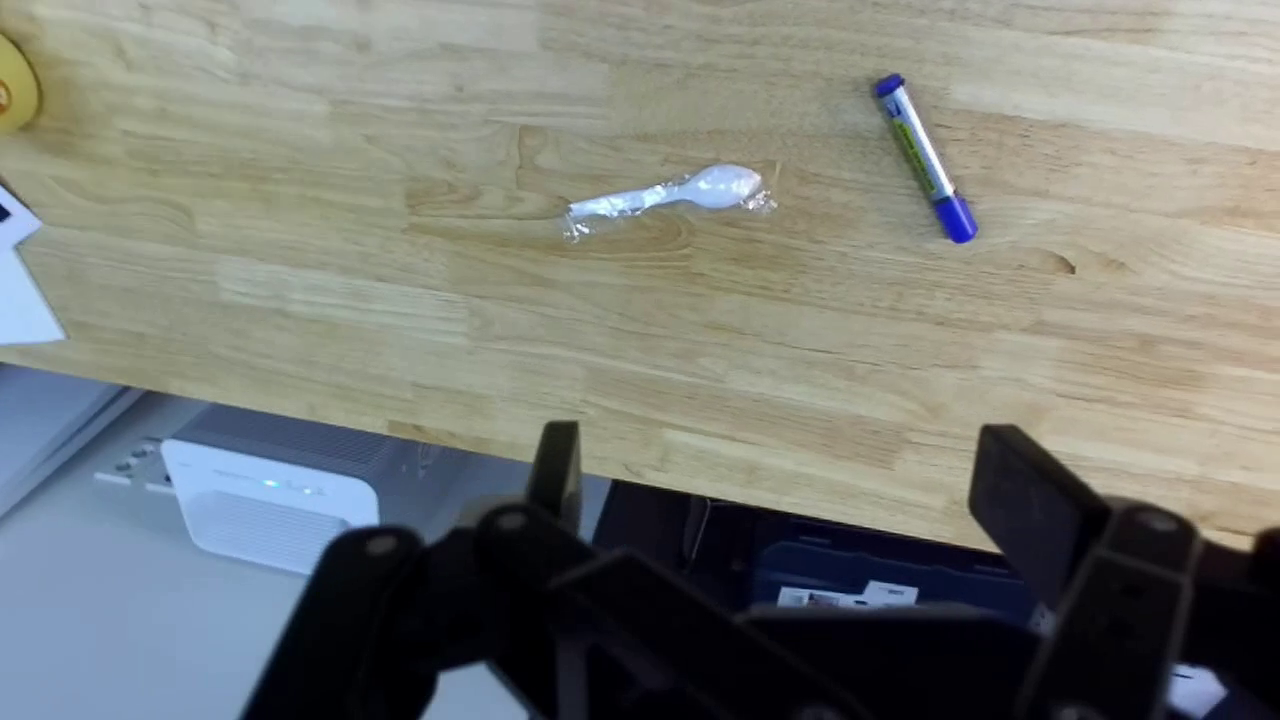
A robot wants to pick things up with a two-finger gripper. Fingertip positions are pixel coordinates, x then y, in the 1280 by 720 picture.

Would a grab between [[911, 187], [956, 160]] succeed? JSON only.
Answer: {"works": true}

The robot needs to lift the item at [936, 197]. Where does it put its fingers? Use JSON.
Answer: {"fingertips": [[892, 190], [958, 123]]}

